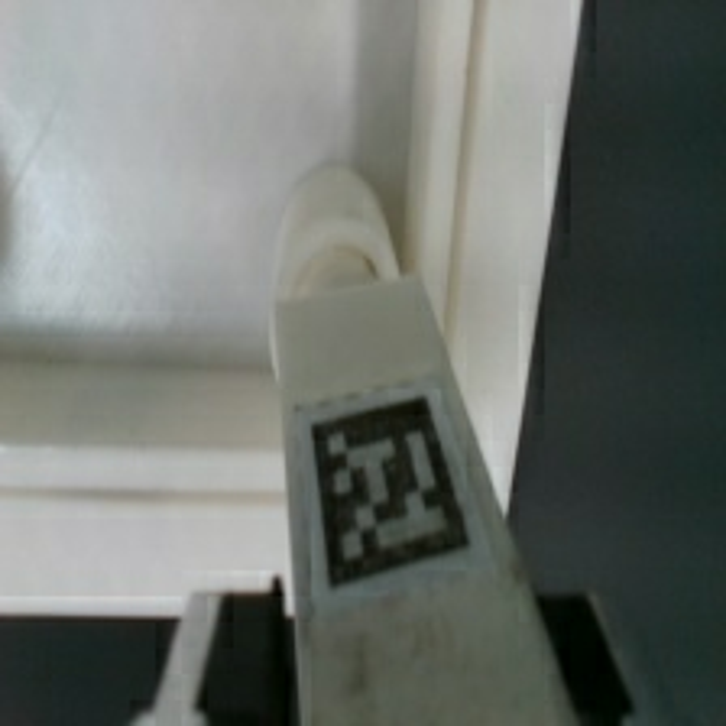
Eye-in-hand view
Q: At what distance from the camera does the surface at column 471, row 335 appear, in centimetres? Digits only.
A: 12.6
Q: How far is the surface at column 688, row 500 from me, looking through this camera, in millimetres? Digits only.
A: 184
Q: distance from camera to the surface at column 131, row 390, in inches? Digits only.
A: 5.4
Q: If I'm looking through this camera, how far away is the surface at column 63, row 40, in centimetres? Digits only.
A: 12.4
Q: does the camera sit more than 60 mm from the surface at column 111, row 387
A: Yep.
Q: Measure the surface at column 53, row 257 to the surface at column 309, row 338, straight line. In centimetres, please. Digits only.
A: 8.4
